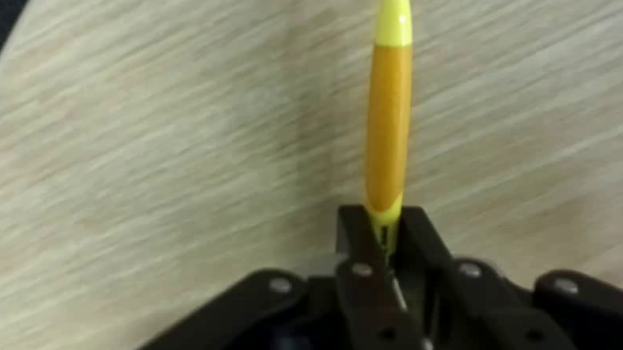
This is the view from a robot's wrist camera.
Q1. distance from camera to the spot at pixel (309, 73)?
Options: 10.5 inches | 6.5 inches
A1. 6.5 inches

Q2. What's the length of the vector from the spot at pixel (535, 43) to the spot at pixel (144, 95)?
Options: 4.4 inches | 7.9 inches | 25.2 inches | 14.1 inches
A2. 4.4 inches

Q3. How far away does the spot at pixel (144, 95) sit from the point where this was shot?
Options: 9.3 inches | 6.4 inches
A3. 6.4 inches

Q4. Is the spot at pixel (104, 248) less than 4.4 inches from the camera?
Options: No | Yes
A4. No

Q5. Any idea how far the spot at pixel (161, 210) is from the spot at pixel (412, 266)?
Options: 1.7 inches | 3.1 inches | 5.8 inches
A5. 3.1 inches

